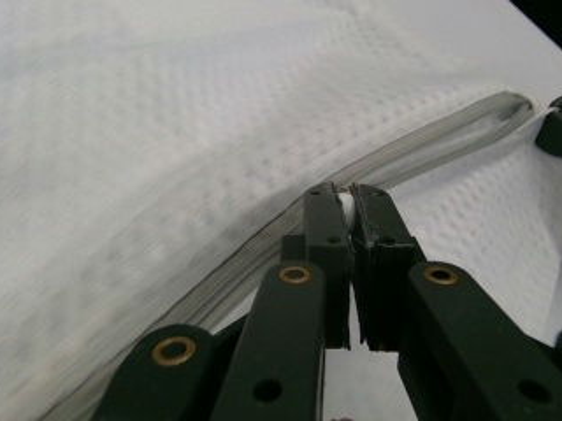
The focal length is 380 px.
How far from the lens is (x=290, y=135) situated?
0.16m

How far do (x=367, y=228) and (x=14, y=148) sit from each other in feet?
0.39

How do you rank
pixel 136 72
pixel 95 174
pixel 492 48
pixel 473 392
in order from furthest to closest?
pixel 492 48 > pixel 136 72 > pixel 95 174 > pixel 473 392

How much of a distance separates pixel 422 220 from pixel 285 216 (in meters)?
0.08

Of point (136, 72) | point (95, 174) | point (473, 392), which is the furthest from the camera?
point (136, 72)

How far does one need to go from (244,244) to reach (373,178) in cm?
7.3

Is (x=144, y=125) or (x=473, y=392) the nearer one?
(x=473, y=392)

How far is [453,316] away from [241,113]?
12.6 centimetres

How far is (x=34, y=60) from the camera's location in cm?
14.6

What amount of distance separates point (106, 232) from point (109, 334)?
2.8cm

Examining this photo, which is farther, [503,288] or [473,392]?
[503,288]

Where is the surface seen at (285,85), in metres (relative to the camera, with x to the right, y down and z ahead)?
(0.002, -0.059, 0.180)

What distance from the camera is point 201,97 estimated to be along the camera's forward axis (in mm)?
163

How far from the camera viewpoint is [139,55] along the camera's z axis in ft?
0.54

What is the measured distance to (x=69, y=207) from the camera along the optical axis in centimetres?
10.6

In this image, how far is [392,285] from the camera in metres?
0.08

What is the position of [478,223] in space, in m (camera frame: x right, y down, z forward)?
(0.099, 0.007, 0.184)

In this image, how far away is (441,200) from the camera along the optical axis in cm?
18.2

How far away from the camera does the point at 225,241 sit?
117mm

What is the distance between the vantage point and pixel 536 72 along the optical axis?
0.29m

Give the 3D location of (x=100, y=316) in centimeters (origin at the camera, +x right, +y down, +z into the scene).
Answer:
(-4.4, 2.6, 9.7)

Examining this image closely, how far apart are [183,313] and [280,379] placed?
0.193 ft

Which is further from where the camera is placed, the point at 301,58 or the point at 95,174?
the point at 301,58
